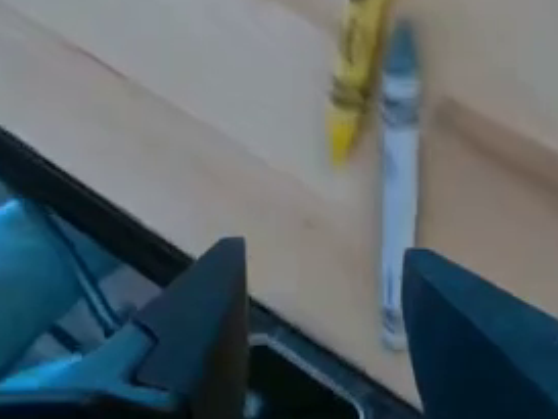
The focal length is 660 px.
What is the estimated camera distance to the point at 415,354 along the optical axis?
0.324 ft

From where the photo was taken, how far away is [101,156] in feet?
0.742

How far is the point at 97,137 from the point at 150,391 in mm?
174

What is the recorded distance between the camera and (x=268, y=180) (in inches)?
7.61

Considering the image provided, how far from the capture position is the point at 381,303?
7.60 inches

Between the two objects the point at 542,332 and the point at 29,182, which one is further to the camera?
the point at 29,182

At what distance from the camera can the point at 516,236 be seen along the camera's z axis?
0.162 meters

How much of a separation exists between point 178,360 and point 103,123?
16.4 cm

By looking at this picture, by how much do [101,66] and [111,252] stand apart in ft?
0.235

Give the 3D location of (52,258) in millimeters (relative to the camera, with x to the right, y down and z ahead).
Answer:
(-82, 17, 243)

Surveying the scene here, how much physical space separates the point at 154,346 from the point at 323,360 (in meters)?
0.143

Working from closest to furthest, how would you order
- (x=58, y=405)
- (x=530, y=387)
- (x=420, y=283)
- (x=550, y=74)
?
(x=58, y=405), (x=530, y=387), (x=420, y=283), (x=550, y=74)

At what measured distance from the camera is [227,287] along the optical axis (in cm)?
8.7

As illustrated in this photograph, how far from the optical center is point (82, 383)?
6.2cm

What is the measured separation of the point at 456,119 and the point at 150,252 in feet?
0.406

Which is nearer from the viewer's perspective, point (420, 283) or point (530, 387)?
point (530, 387)

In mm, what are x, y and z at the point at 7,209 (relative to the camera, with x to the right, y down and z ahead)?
(-106, 0, 259)

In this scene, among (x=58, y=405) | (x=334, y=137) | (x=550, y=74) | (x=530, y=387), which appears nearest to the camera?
(x=58, y=405)

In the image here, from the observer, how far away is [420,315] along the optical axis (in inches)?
3.83

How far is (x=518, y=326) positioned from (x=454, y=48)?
3.40 inches

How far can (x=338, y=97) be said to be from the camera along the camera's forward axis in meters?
0.162

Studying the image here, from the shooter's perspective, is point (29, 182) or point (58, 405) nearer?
point (58, 405)

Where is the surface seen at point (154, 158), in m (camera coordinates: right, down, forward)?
(-0.040, -0.017, 0.213)
